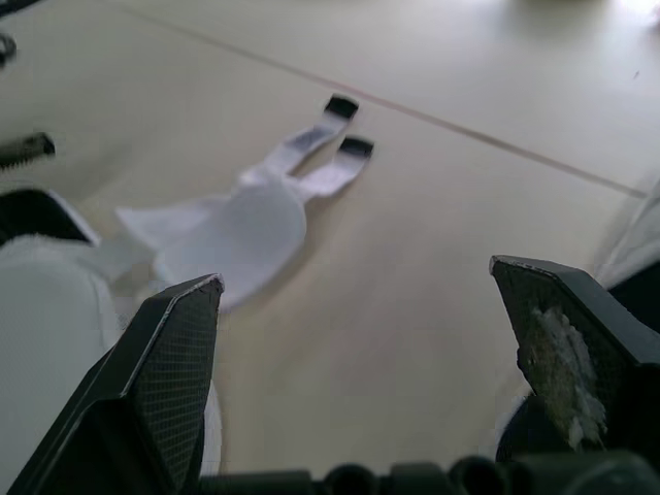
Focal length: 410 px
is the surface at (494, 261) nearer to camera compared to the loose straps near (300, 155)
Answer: yes
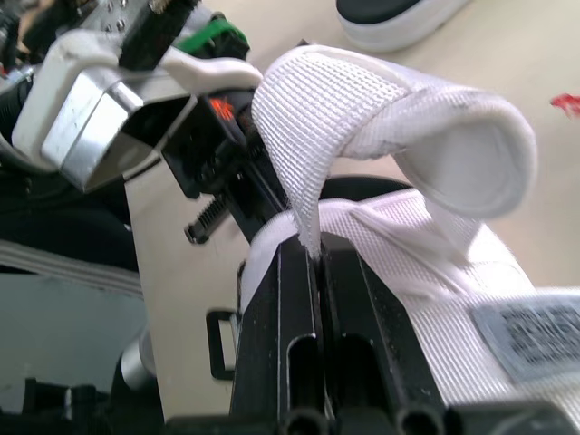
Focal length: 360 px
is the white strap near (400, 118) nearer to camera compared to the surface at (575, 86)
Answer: yes
